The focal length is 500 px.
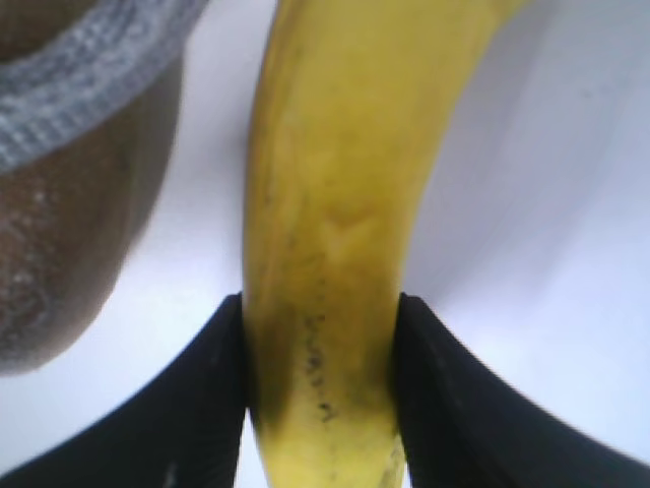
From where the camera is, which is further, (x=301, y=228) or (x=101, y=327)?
(x=101, y=327)

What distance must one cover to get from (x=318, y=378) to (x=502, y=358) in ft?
0.213

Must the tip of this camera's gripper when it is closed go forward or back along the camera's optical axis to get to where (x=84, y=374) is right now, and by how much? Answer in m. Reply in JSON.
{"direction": "forward", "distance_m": 0.039}

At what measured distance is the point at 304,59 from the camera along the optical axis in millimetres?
78

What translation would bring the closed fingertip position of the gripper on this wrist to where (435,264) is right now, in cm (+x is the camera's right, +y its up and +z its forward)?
(2.9, 1.5, 1.0)

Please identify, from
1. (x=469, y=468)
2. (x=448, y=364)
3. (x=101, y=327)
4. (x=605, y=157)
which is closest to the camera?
(x=469, y=468)

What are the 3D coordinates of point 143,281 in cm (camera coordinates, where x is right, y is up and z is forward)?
(-5.3, -1.6, 14.4)

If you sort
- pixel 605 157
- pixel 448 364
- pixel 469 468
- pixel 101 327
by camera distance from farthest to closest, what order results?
pixel 101 327
pixel 605 157
pixel 448 364
pixel 469 468

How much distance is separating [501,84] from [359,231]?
5.1 cm

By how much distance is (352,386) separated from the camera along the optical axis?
0.101 metres

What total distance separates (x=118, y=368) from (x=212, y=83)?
3.74 inches

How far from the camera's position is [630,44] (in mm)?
106

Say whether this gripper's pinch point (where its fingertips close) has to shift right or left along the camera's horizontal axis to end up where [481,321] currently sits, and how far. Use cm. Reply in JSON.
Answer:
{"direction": "right", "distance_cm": 4.3}

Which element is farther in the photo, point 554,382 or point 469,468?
point 554,382

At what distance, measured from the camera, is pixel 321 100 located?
79 mm

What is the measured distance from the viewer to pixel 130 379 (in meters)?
0.158

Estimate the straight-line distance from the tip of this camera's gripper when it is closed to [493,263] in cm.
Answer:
4.7

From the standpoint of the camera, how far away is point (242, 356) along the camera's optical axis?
99 mm

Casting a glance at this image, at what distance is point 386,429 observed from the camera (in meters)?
0.109

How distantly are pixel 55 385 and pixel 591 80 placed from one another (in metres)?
0.176

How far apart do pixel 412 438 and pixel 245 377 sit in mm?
36

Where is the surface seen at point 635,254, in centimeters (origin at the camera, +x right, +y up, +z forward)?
(7.6, -0.7, 12.4)

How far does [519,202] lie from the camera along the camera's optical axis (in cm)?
12.2

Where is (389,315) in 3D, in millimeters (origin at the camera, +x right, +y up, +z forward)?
(12, -18, 98)

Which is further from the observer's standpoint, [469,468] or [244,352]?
[244,352]

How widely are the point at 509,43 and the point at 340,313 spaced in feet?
0.223

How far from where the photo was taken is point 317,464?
10.9 cm
